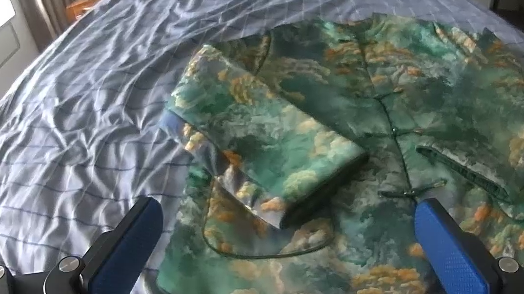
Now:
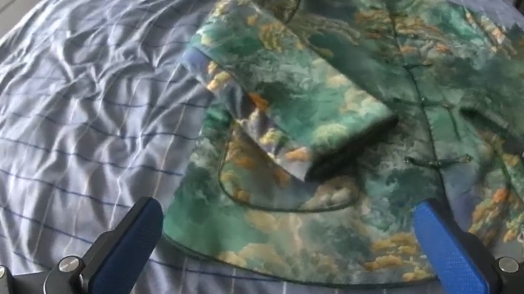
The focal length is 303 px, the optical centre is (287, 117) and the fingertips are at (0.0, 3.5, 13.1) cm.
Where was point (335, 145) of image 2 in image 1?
[305, 192]
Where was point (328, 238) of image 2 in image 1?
[307, 279]
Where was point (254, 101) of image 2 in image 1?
[228, 158]
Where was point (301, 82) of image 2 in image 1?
[272, 132]
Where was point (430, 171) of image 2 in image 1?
[404, 201]
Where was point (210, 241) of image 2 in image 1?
[200, 291]
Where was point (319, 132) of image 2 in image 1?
[290, 181]
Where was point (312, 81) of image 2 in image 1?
[282, 129]
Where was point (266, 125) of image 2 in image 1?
[240, 180]
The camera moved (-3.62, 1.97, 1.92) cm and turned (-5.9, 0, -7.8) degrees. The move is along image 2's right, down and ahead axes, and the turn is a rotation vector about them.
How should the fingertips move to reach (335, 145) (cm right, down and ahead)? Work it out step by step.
In image 1: (305, 192)
Lens distortion: small
Corrected for the turn = (305, 192) rotated by (5.9, 0, 7.8) degrees = (297, 161)
Disparity in x = 297 - 335 = -38 px
Pixels from centre = 297 - 287 = 10 px
Depth = (focal length * move right - pixels from centre * move ahead) / disparity = (303 * (-3.62) - 10 * 1.92) / (-38) = (-1096.86 - 19.2) / (-38) = -1116.06 / (-38) = 29.4 cm
Right of the camera = (x - centre x) * depth / focal length = (335 - 287) * 29.4 / 303 = 4.7 cm
Down from the camera = (y - centre y) * depth / focal length = (145 - 117) * 29.4 / 303 = 2.7 cm
From the fingertips = (right, down, depth) - fingertips = (4.7, 2.7, 29.4) - (0.0, 3.5, 13.1) = (4.7, -0.8, 16.3) cm
Between the fingers? no
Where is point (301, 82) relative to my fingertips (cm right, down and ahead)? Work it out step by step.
In image 1: (272, 132)
Lens distortion: small
Corrected for the turn = (272, 132) rotated by (5.9, 0, 7.8) degrees = (272, 99)
Disparity in x = 272 - 301 = -29 px
Pixels from centre = 272 - 287 = -15 px
Depth = (focal length * move right - pixels from centre * move ahead) / disparity = (303 * (-3.62) - (-15) * 1.92) / (-29) = (-1096.86 - (-28.8)) / (-29) = -1068.06 / (-29) = 36.8 cm
Right of the camera = (x - centre x) * depth / focal length = (301 - 287) * 36.8 / 303 = 1.7 cm
Down from the camera = (y - centre y) * depth / focal length = (82 - 117) * 36.8 / 303 = -4.3 cm
From the fingertips = (right, down, depth) - fingertips = (1.7, -4.3, 36.8) - (0.0, 3.5, 13.1) = (1.7, -7.8, 23.7) cm
Between the fingers? no
